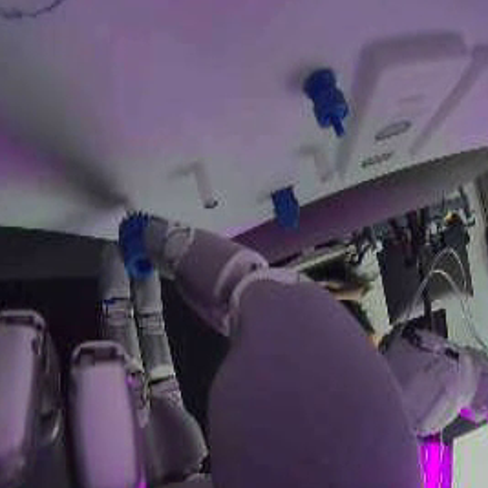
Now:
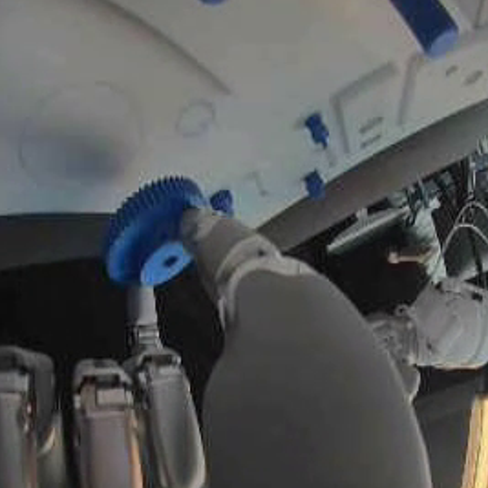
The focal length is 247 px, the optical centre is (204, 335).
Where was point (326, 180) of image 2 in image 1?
[297, 204]
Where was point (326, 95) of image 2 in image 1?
[358, 44]
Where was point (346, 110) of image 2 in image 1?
[378, 88]
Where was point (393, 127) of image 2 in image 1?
[404, 148]
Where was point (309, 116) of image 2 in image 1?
[319, 75]
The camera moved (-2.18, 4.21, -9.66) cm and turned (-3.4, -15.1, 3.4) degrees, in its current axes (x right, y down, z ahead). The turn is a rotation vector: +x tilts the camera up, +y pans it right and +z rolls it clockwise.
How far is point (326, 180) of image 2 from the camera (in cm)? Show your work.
Match in image 1: (297, 204)
Lens distortion: too large to triangulate
Estimated depth ≈ 28.7 cm
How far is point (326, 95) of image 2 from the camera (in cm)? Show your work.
Match in image 1: (358, 44)
Lens distortion: too large to triangulate
Estimated depth ≈ 13.1 cm
